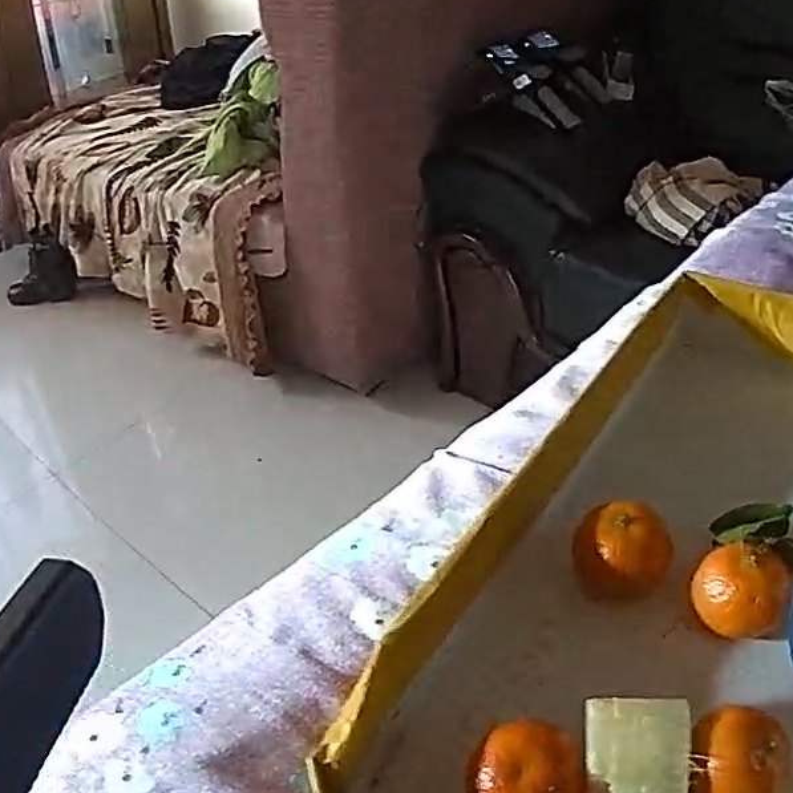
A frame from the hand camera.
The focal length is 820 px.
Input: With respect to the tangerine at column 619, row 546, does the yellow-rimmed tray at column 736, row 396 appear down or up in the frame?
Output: Up
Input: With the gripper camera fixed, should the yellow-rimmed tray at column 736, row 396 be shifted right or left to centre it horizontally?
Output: Left
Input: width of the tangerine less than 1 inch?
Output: No
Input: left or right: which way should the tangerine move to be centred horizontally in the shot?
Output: Left
